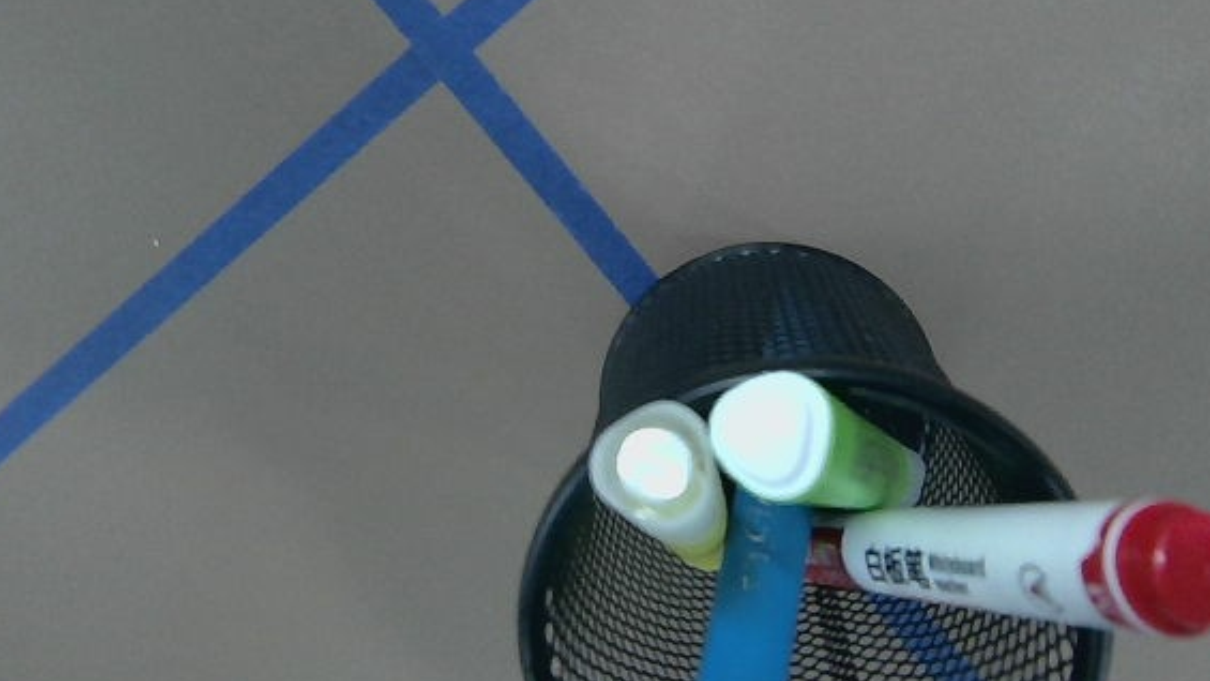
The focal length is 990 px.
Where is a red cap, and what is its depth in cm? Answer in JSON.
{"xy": [1185, 566], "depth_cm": 10.3}
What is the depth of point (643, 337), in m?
0.211
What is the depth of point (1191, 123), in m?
0.219
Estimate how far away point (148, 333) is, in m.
0.249
